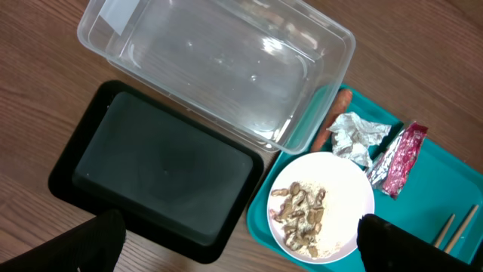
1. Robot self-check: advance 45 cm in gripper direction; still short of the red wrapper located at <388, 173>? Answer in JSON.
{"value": false}
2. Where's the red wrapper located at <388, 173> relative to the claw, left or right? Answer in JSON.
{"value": "right"}
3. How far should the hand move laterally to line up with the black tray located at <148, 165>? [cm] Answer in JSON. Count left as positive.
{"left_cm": 14.8}
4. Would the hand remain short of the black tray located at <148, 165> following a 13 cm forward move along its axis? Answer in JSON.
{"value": true}
